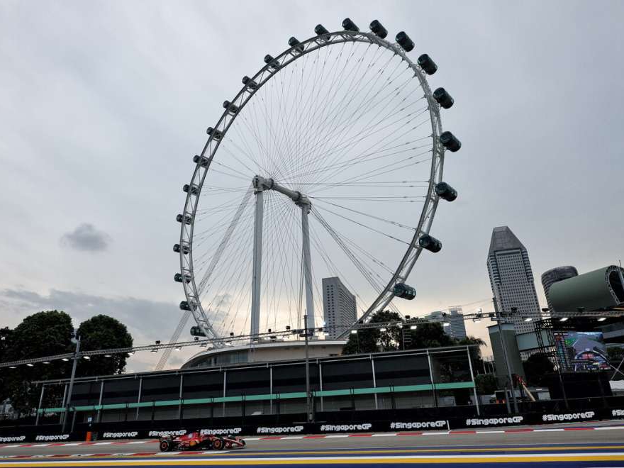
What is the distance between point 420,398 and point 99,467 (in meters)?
38.3

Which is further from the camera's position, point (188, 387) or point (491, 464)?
point (188, 387)

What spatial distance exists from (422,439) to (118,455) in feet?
54.5

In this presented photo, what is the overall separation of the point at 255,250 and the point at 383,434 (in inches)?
1041

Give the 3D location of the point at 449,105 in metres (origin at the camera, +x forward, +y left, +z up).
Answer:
(38.94, -12.46, 11.66)

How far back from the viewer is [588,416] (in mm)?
28993

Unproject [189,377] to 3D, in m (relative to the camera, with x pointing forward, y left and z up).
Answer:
(59.30, 16.53, -19.47)

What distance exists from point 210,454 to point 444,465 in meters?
12.6

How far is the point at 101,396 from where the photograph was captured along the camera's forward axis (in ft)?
205

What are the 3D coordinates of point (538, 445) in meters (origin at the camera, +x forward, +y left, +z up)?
(16.82, -8.94, -8.35)

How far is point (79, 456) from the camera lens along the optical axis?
25116 mm

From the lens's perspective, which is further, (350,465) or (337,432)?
(337,432)

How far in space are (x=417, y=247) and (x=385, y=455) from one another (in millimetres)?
24908

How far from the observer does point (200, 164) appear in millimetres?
63641

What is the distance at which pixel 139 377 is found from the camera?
61191 millimetres

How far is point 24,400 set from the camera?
68.5m

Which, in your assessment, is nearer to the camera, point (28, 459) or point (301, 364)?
point (28, 459)

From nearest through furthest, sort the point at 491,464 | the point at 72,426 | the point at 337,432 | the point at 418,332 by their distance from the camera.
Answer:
the point at 491,464, the point at 337,432, the point at 72,426, the point at 418,332

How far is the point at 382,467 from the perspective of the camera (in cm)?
1459

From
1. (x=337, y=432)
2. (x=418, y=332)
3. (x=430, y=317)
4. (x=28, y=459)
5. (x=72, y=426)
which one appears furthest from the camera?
(x=418, y=332)

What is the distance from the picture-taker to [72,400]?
212ft

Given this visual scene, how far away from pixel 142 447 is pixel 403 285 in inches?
934

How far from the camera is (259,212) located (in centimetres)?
5134
